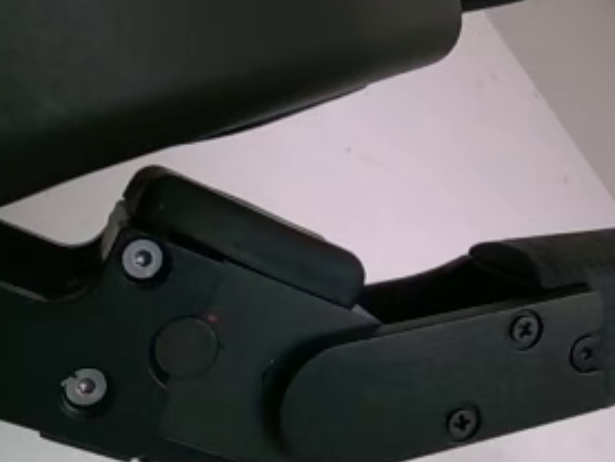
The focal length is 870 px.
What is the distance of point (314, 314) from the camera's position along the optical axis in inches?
3.35

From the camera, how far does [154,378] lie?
81mm

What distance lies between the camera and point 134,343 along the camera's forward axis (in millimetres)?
80

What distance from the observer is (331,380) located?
8.3 cm

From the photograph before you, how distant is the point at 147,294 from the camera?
0.262ft

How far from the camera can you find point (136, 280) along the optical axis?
80 millimetres
